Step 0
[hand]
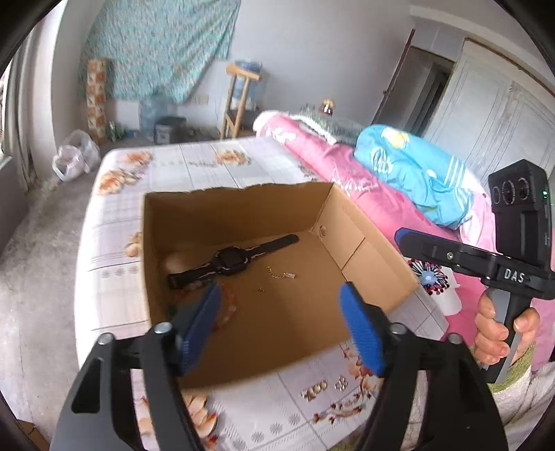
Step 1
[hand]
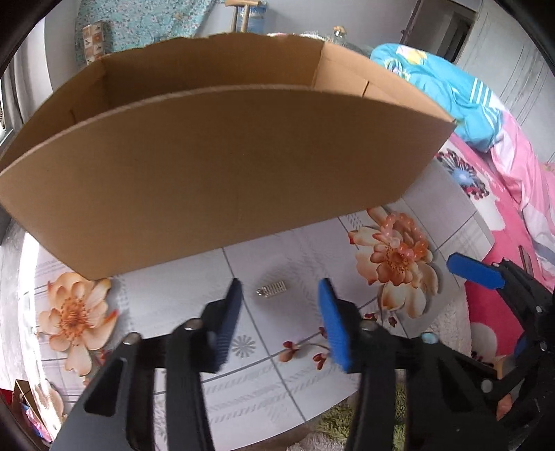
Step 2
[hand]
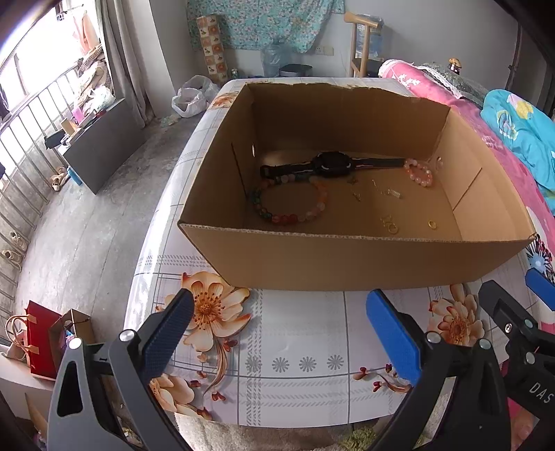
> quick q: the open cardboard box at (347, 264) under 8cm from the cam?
No
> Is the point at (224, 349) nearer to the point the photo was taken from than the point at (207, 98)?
Yes
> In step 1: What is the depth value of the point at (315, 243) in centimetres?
Depth: 16.1cm.
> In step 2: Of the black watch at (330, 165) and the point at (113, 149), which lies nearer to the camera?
The black watch at (330, 165), it seems.
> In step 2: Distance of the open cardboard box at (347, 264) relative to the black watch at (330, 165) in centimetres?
Roughly 17.0cm.
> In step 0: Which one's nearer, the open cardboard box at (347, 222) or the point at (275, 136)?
That's the open cardboard box at (347, 222).
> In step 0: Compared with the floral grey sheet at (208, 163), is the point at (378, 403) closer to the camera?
Yes
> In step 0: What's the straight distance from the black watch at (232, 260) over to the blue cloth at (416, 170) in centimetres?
Around 69.5cm, point to point.
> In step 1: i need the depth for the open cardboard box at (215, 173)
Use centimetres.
8.2cm, roughly.
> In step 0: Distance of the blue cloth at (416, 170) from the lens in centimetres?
Approximately 62.0cm.
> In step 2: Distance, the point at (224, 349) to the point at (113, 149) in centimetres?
Somewhere around 148.8cm.
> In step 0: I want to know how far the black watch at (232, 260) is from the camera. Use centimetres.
About 30.1cm.
